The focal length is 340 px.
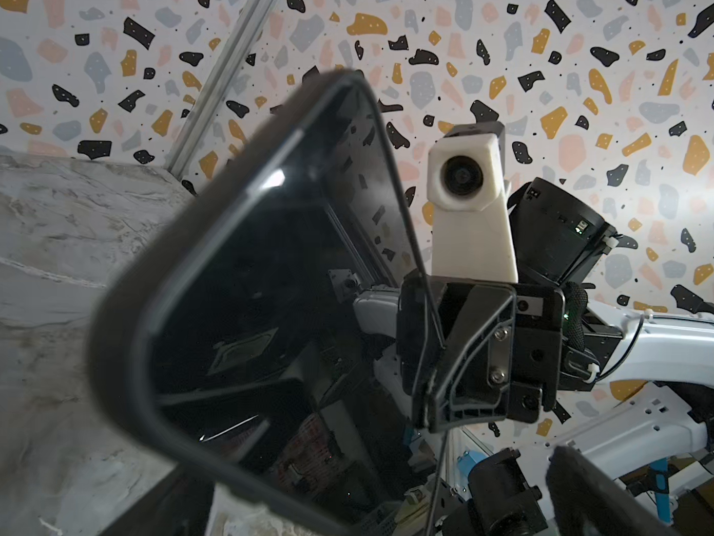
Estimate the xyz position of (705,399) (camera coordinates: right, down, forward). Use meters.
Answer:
(0.354, 0.124, 0.325)

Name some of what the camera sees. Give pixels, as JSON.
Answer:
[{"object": "phone", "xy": [266, 281]}]

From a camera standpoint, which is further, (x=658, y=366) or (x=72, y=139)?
(x=72, y=139)

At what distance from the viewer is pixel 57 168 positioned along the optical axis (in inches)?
20.56

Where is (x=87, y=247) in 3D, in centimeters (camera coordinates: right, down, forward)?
(-33.1, -2.3, 45.1)

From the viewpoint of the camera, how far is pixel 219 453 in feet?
0.210

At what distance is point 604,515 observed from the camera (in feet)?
0.215

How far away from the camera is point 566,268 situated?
240 millimetres

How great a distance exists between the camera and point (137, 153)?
2.260 ft

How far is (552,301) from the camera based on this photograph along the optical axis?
0.587 ft

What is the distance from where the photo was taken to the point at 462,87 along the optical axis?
2.147ft

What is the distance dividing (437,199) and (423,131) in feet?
1.816

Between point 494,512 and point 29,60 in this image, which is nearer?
point 494,512

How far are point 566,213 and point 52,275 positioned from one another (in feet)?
1.626

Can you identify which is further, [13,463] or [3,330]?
[3,330]

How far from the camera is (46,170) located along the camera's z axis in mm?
507

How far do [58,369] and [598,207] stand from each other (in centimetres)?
81.1

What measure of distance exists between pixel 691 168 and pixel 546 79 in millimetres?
299
